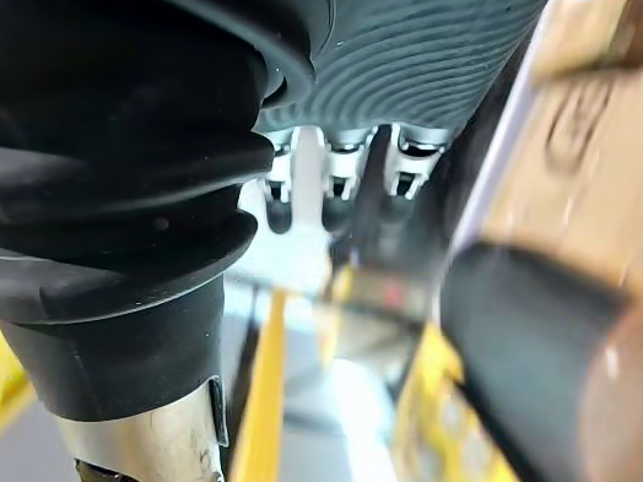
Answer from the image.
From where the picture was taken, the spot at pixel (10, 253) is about 55 mm away.
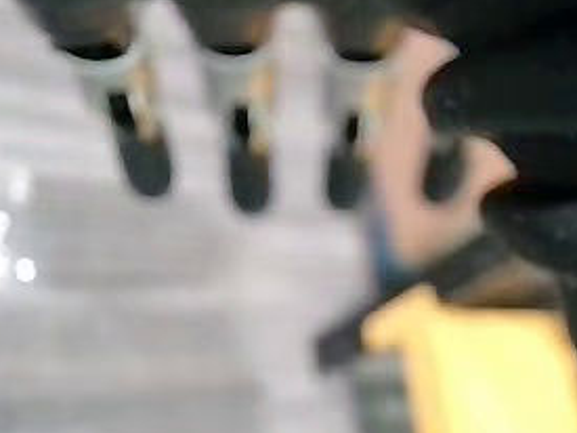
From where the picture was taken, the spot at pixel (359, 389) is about 704 mm away.
